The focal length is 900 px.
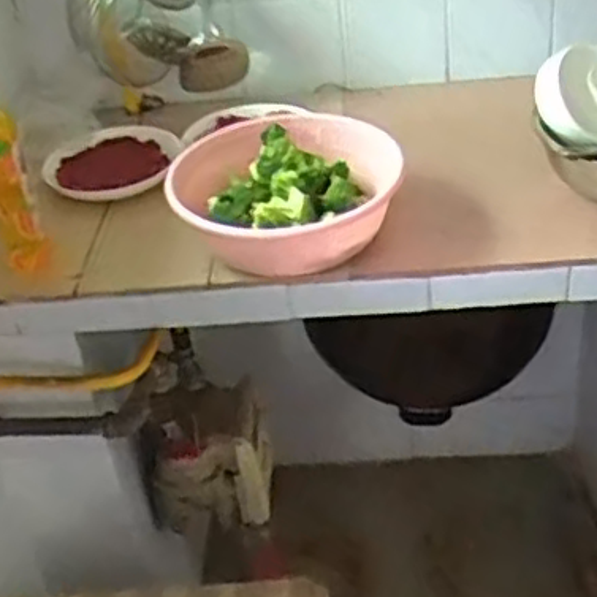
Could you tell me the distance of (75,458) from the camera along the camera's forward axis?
1185 mm

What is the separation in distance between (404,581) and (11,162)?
1036mm

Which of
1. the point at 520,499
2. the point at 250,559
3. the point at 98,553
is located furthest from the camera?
the point at 520,499

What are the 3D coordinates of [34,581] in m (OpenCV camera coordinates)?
(-0.345, 0.369, 1.229)

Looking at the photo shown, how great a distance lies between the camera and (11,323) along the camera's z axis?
99.9cm

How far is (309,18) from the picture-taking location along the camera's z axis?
1231 millimetres

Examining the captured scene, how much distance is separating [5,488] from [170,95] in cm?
54.7

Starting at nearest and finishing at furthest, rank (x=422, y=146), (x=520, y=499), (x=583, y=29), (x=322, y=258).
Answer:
(x=322, y=258) < (x=422, y=146) < (x=583, y=29) < (x=520, y=499)

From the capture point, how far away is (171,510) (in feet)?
4.28

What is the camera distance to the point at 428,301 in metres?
0.96

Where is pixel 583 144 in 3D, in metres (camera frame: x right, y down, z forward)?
(0.312, -0.168, 0.968)

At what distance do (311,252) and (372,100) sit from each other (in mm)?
380

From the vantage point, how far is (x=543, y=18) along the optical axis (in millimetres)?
1143

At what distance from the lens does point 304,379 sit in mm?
1583

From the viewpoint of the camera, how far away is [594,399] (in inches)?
56.88

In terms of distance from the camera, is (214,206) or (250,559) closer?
(214,206)

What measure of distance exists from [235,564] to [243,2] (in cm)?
85.1

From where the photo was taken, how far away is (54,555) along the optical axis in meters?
1.24

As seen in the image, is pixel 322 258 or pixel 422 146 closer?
pixel 322 258

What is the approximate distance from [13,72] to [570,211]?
2.367 feet

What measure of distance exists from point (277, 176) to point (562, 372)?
781 millimetres

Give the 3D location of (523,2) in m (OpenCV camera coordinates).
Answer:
(0.285, -0.376, 1.116)

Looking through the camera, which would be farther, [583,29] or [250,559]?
[250,559]
